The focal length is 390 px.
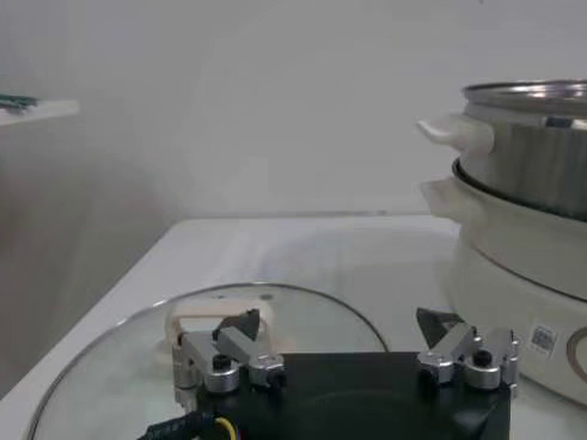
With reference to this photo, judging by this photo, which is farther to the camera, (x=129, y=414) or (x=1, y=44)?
(x=1, y=44)

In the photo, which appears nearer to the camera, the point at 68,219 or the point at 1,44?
the point at 1,44

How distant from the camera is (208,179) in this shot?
68.2 centimetres

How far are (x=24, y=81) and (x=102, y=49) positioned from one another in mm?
143

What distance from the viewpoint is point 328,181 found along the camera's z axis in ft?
2.174

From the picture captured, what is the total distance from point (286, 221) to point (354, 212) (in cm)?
11.9

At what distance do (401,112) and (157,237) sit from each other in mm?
478

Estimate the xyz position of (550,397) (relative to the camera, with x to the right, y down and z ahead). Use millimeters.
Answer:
(199, 137, 287)

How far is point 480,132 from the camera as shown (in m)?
0.282

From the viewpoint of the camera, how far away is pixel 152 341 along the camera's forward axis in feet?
1.264

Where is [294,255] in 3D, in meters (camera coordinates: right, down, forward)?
(0.003, 0.049, 0.544)

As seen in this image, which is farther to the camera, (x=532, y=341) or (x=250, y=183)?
(x=250, y=183)

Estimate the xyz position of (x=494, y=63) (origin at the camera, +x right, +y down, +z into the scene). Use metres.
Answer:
(0.303, -0.235, 0.571)

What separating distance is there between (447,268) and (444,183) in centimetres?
16.7

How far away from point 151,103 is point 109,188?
171mm

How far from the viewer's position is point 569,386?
0.266m

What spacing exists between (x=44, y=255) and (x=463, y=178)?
0.757 metres

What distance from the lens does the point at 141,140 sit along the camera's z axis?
0.667m

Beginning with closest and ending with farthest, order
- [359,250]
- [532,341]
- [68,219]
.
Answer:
1. [532,341]
2. [359,250]
3. [68,219]

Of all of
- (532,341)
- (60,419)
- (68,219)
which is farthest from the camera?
(68,219)

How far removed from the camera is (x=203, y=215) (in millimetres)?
705

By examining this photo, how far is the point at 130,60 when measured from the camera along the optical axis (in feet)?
2.042

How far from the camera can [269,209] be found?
69.1 cm
